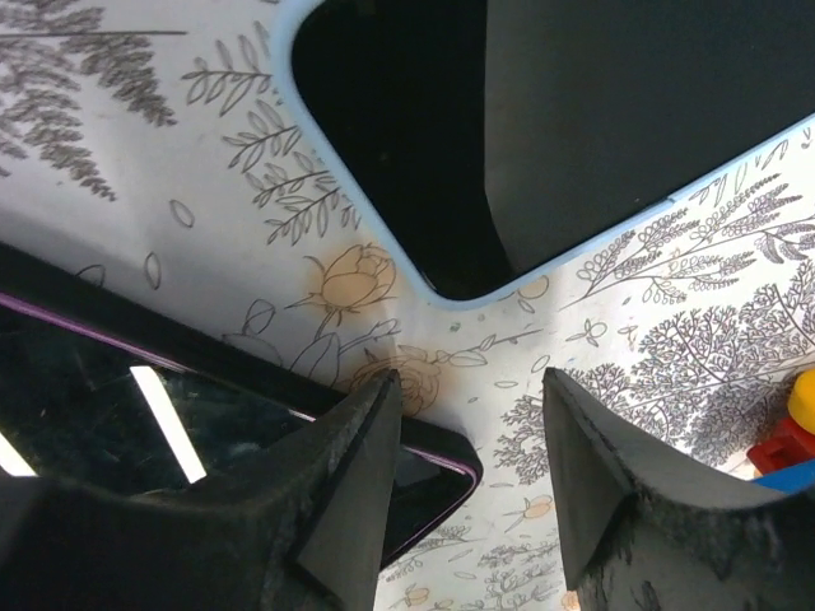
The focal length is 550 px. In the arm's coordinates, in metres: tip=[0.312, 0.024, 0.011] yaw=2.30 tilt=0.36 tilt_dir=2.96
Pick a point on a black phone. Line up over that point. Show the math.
Black phone: pixel (79, 400)
Going straight down, the gripper lands at: (460, 357)
Offset right in the picture ≈ -0.088 m
Offset up in the picture ≈ 0.018 m (as if seen from straight overhead; perspective puts the point's pixel below the landing spot)
Picture right, in the arm's axes = (cos(yaw), sin(yaw)) = (cos(2.30), sin(2.30)) = (-0.666, 0.746)
Picture up, in the arm's axes = (-sin(yaw), cos(yaw)) = (-0.746, -0.666)
Move = offset right × picture right + offset up × picture up = -0.088 × (-0.666, 0.746) + 0.018 × (-0.746, -0.666) = (0.045, -0.078) m
Target = tip + move = (0.312, 0.024) + (0.045, -0.078) = (0.357, -0.054) m
Distance to move = √(0.045² + (-0.078)²) = 0.090 m
Lined up already (within 0.02 m)? 0.090 ≥ 0.02, so no
